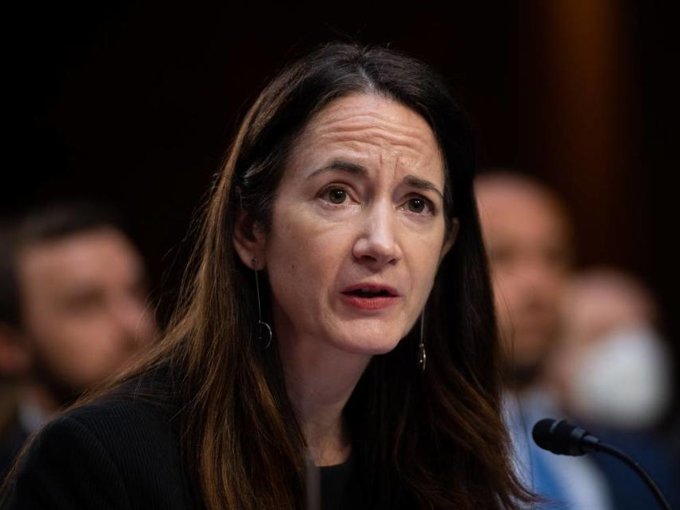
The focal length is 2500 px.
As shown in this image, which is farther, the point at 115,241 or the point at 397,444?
the point at 115,241

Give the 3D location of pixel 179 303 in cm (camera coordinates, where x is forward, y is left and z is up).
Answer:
(523, 34, -10)

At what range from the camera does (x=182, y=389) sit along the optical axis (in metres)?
4.83

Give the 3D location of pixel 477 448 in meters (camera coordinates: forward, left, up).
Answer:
(5.36, -0.29, -0.41)

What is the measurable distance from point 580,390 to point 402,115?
6.41m

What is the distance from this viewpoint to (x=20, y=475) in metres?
4.36

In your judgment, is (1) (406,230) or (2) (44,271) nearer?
(1) (406,230)

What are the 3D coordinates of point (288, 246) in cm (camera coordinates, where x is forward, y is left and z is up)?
(486, 10, 2)

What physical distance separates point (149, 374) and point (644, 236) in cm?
1080

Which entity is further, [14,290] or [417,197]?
[14,290]

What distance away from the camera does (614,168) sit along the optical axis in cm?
1524

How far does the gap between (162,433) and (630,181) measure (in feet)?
36.1

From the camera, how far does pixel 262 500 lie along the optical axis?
4613mm

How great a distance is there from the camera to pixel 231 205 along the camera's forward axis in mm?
5054

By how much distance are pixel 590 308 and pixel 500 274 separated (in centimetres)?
423

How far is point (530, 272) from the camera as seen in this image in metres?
8.51

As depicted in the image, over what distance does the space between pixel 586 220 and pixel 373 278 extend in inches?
417

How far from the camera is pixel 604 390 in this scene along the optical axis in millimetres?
12301

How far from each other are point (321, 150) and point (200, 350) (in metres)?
0.46

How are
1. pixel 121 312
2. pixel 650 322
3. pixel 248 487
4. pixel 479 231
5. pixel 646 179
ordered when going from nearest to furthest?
1. pixel 248 487
2. pixel 479 231
3. pixel 121 312
4. pixel 650 322
5. pixel 646 179

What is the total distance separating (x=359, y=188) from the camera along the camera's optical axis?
4.85m

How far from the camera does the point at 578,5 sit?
1476cm

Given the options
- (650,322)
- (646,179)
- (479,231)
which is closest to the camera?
(479,231)
